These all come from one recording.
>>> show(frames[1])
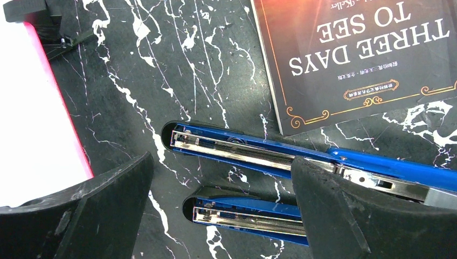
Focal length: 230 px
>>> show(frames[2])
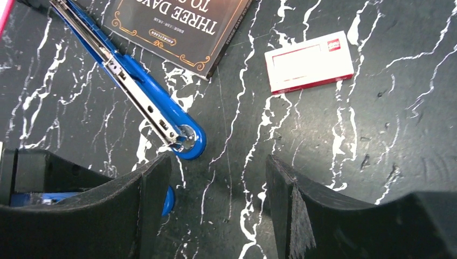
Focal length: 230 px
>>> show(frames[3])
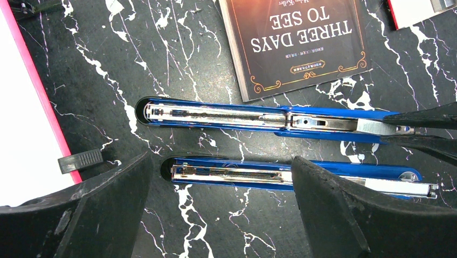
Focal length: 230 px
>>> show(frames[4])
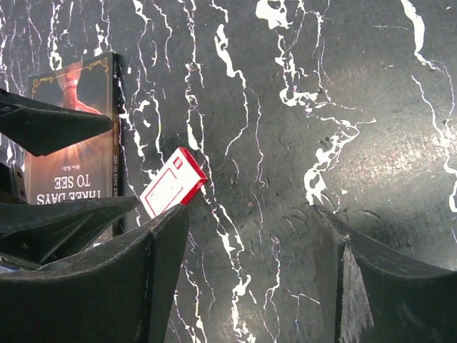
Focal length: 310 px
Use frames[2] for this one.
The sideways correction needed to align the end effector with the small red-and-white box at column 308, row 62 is 7.9 centimeters right.
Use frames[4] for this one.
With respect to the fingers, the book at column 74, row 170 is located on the left.
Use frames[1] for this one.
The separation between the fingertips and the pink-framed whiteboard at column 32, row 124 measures 15.1 centimeters.
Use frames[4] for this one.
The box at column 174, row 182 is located 15.2 centimeters from the end effector's fingertips.
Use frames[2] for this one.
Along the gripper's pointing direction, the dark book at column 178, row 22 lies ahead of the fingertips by 17.3 centimeters.
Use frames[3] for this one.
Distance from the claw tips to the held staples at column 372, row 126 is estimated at 15.7 centimeters.
